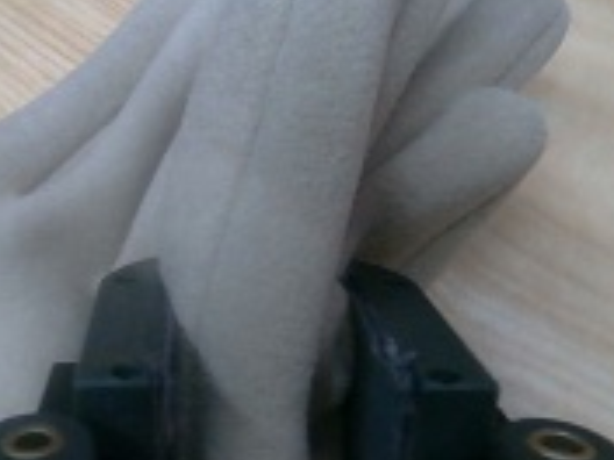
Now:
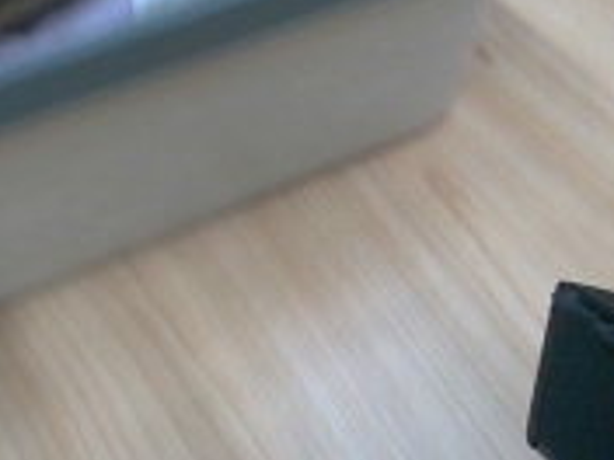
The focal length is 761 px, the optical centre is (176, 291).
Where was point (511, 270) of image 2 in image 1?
out of view
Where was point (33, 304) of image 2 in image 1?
out of view
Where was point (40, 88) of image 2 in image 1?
out of view
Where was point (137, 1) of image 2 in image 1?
out of view
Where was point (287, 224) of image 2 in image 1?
out of view
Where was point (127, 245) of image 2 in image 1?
out of view
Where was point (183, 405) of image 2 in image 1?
out of view
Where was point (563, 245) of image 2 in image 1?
out of view
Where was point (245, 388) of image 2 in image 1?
out of view
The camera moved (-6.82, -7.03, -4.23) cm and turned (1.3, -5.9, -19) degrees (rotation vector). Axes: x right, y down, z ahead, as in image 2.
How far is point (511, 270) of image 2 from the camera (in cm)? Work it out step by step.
In image 1: out of view, so can't triangulate
Depth by eye ≈ 23.0 cm
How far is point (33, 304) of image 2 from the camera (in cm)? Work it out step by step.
In image 1: out of view, so can't triangulate
Depth by eye ≈ 23.4 cm
